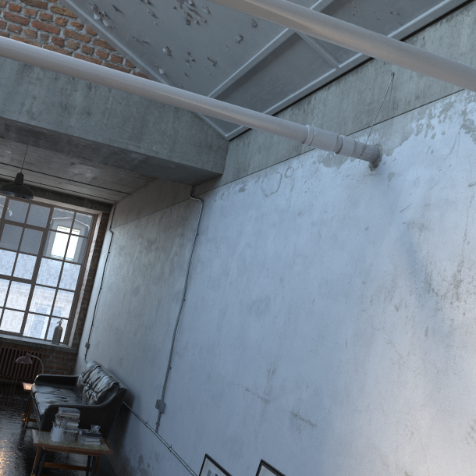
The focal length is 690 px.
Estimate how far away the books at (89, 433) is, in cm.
754.6
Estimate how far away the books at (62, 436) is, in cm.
748.7
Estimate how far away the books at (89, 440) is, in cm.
753.3
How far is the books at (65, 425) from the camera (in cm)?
752.2
